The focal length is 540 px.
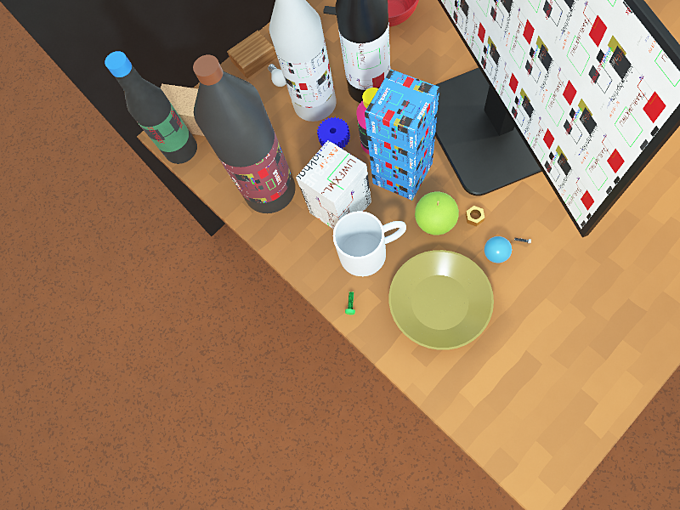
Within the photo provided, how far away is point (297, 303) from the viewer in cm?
163.3

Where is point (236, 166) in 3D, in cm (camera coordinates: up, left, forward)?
(12.2, 14.2, 74.7)

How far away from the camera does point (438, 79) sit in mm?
945

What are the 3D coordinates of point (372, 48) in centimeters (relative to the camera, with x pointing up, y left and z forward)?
(31.0, -4.9, 81.7)

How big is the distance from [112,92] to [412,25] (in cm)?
60.8

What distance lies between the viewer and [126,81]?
2.494 ft

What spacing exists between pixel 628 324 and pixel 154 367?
4.274ft

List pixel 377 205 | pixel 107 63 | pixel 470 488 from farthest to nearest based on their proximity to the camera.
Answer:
1. pixel 470 488
2. pixel 377 205
3. pixel 107 63

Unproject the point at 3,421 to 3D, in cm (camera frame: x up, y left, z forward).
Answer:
(-49.3, 99.8, 161.1)

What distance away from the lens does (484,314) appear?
30.61 inches

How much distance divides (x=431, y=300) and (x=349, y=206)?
0.19 metres

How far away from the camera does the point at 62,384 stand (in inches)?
64.15

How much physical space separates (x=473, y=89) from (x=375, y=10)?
0.802ft

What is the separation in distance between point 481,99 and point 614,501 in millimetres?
1087

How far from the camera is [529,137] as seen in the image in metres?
0.76

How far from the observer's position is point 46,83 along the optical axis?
2040 mm

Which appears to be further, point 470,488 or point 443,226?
point 470,488

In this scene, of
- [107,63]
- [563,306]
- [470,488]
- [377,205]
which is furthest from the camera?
[470,488]

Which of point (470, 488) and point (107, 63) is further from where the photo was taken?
point (470, 488)

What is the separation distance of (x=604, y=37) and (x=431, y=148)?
33.3cm

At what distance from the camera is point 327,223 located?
2.828ft

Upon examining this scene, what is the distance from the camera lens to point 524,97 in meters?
0.72
